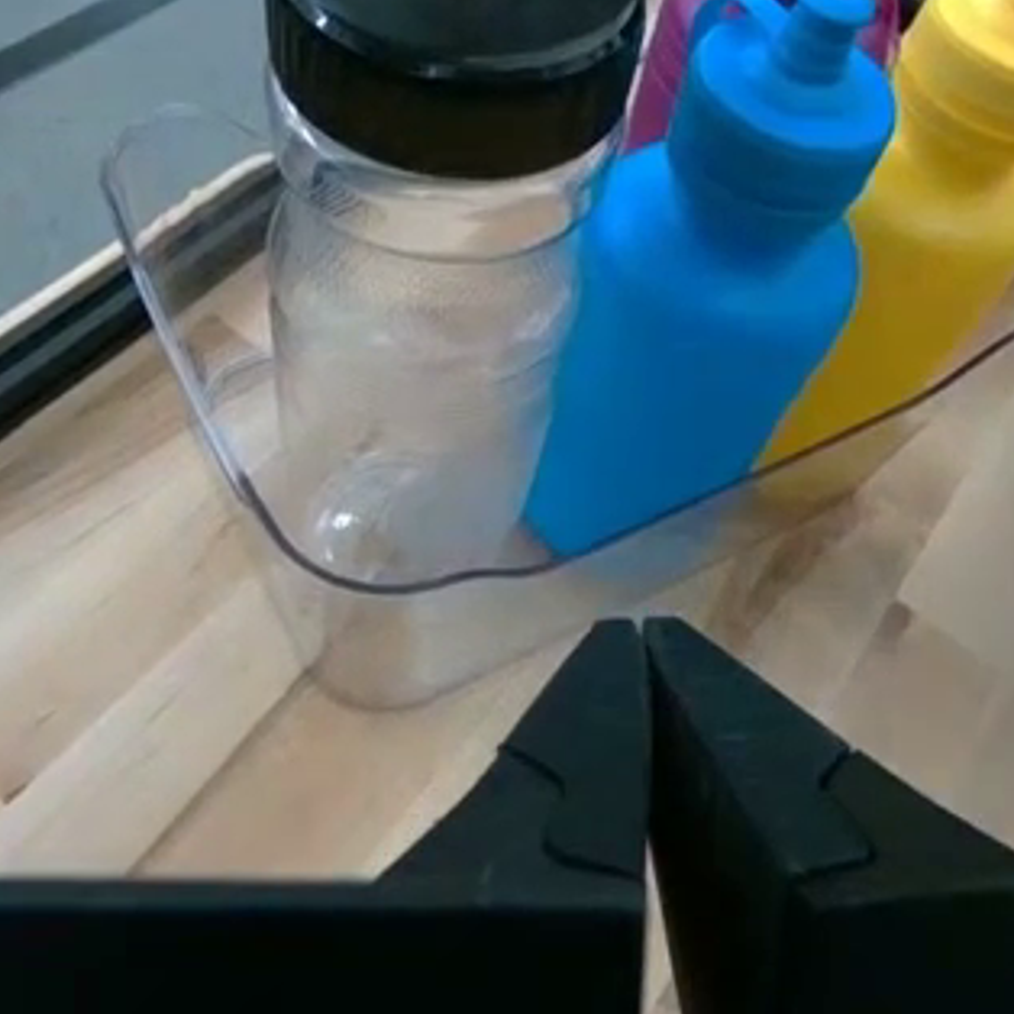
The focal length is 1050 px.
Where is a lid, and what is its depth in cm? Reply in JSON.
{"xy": [456, 14], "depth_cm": 16.8}
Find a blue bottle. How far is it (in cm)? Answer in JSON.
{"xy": [715, 256], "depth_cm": 24.5}
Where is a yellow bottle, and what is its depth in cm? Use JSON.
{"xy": [1002, 56], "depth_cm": 24.5}
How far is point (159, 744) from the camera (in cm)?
30.2
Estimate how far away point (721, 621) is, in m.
0.357
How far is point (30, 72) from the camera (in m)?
1.591
